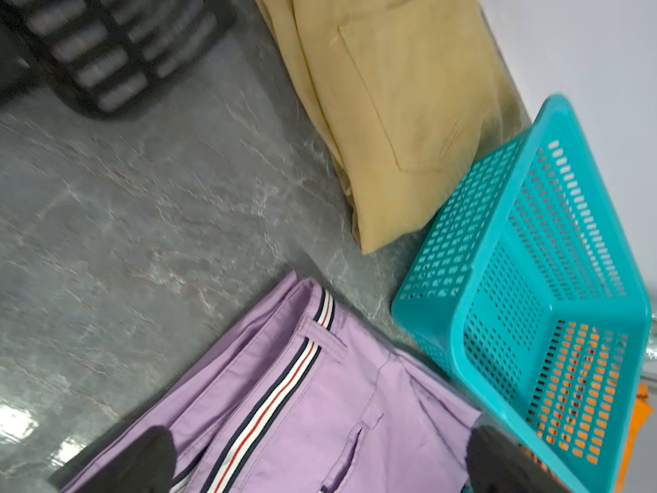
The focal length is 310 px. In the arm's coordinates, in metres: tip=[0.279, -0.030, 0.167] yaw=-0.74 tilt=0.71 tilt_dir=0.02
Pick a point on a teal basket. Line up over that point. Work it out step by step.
Teal basket: pixel (521, 302)
Spot straight below the gripper: (200, 340)
Error right in the image ≈ 0.426 m
Error up in the image ≈ 0.005 m
Image right, in the arm's axes = (cos(yaw), sin(yaw)) = (cos(-0.74), sin(-0.74)) = (0.738, -0.674)
Image up, in the arm's axes = (-sin(yaw), cos(yaw)) = (0.674, 0.738)
Move = error right × image right + error up × image up = 0.426 × (0.738, -0.674) + 0.005 × (0.674, 0.738) = (0.318, -0.283) m
Target = tip + move = (0.279, -0.030) + (0.318, -0.283) = (0.597, -0.313) m
Distance to move = √(0.318² + (-0.283)²) = 0.426 m
Lined up before the move (within 0.02 m)? 0.426 ≥ 0.02, so no
